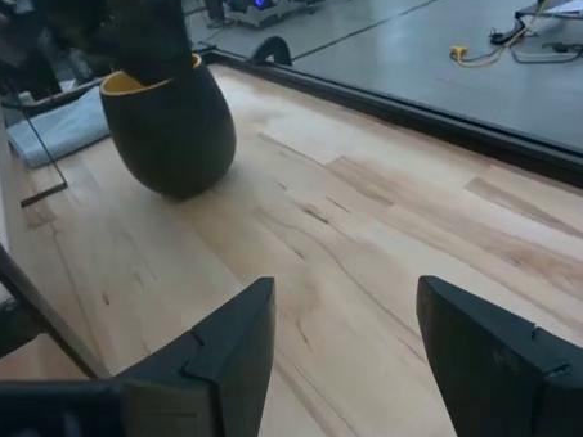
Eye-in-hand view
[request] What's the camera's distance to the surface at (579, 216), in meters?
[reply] 0.273 m
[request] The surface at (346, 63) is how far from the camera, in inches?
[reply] 127.2 in
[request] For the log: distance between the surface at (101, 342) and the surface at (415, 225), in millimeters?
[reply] 228 mm
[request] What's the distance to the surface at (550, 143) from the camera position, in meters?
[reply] 0.314 m
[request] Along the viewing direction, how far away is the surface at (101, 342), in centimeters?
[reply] 27.5 cm
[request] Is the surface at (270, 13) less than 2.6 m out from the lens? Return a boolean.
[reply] false
